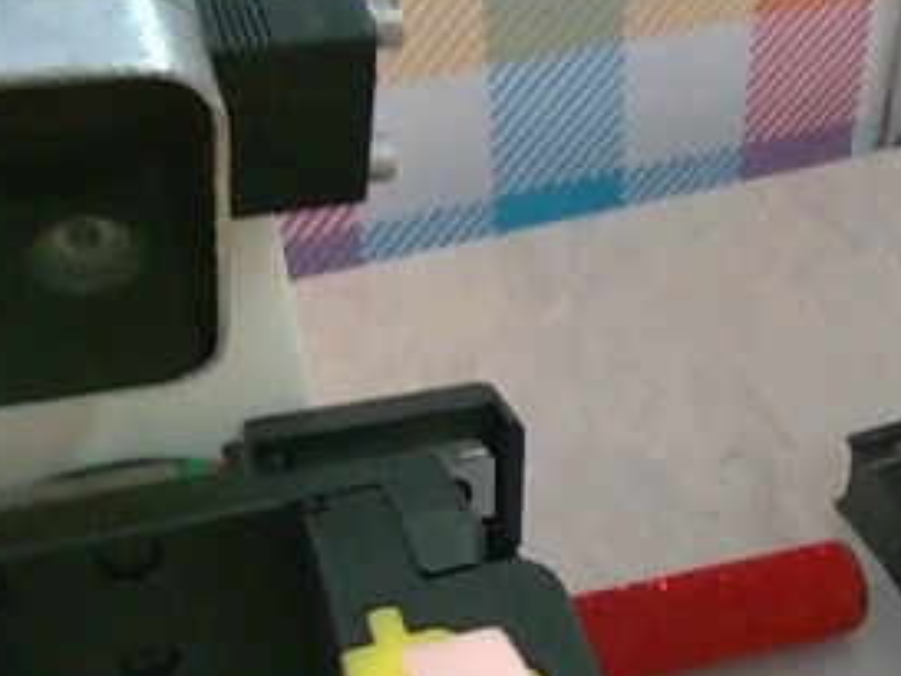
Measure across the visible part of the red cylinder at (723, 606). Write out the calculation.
True size ≈ 3.8 cm
Endpoints: (714, 564), (735, 658)
Size in pixels = √((735 - 714)² + (658 - 564)²) = 96 px
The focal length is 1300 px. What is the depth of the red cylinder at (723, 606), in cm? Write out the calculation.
Distance = focal length · true size / size in pixels = 1300 · 3.8 / 96 = 51.5 cm
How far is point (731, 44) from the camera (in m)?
0.81
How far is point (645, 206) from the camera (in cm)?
78.5
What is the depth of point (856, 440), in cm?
56.9
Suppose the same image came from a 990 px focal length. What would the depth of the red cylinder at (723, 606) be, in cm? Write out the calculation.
Distance = focal length · true size / size in pixels = 990 · 3.8 / 96 = 39.2 cm
